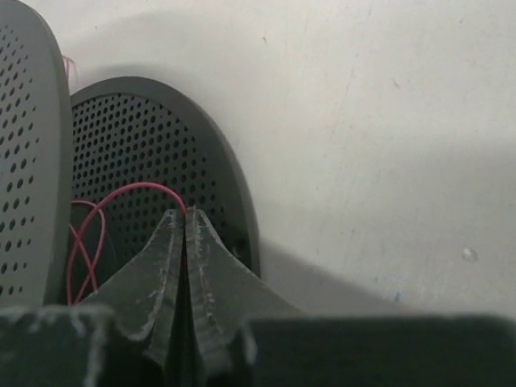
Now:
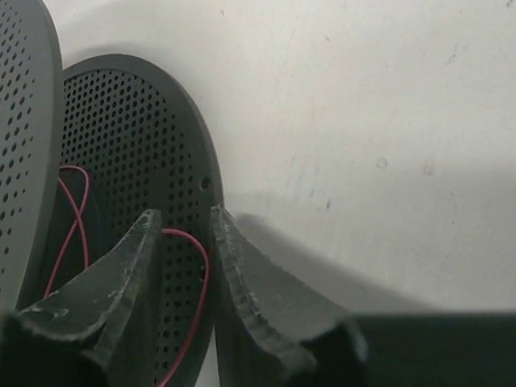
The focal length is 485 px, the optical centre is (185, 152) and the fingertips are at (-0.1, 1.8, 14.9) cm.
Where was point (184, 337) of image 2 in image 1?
out of view
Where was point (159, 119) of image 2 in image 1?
[186, 159]
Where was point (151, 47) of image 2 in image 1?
[178, 71]
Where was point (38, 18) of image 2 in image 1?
[42, 46]
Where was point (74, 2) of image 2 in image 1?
[95, 12]
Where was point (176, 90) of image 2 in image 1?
[205, 125]
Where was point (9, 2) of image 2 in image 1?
[10, 26]
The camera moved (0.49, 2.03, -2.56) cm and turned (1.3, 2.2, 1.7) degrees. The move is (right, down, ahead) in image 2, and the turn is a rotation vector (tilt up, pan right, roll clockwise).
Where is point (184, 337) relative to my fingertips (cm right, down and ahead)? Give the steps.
Match in image 1: out of view, so can't triangulate
Depth by eye ≈ 15.3 cm
Right of the camera = (x - centre x) * depth / focal length = (184 - 185) * 15.3 / 485 = 0.0 cm
Down from the camera = (y - centre y) * depth / focal length = (337 - 152) * 15.3 / 485 = 5.8 cm
From the fingertips = (right, down, depth) - fingertips = (0.0, 5.8, 15.3) - (-0.1, 1.8, 14.9) = (0.1, 4.0, 0.4) cm
If I closed now, would that point be between the fingertips? no
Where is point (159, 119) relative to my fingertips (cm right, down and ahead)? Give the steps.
Match in image 1: (186, 159)
Lens distortion: small
With the camera's turn undone = (186, 159) rotated by (-1.3, -2.2, -1.7) degrees = (168, 170)
Disparity in y = 170 - 119 = 51 px
Pixels from centre = 170 - 152 = 18 px
Depth = (focal length * move down - pixels from centre * move ahead) / disparity = (485 * 2.03 - 18 * (-2.56)) / 51 = (984.55 - (-46.08)) / 51 = 1030.63 / 51 = 20.2 cm
Right of the camera = (x - centre x) * depth / focal length = (159 - 185) * 20.2 / 485 = -1.1 cm
Down from the camera = (y - centre y) * depth / focal length = (119 - 152) * 20.2 / 485 = -1.4 cm
From the fingertips = (right, down, depth) - fingertips = (-1.1, -1.4, 20.2) - (-0.1, 1.8, 14.9) = (-1.0, -3.2, 5.3) cm
If I closed now, would that point be between the fingertips? no
